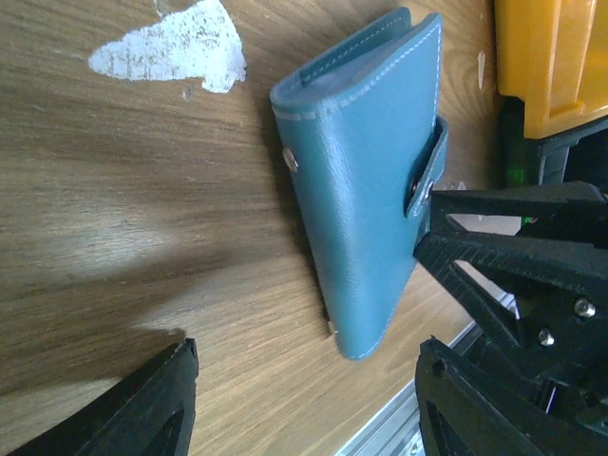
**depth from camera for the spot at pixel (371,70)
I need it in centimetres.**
It's roughly 8.9 cm from the lens.

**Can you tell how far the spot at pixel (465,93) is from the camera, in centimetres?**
The spot at pixel (465,93) sits about 19.6 cm away.

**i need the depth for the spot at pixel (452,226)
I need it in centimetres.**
The depth is 18.6 cm.

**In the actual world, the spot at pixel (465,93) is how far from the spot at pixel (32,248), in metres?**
My estimate is 0.203 m.

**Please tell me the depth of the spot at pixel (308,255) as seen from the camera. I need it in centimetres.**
12.7 cm, roughly.

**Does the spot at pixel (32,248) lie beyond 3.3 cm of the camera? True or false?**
True

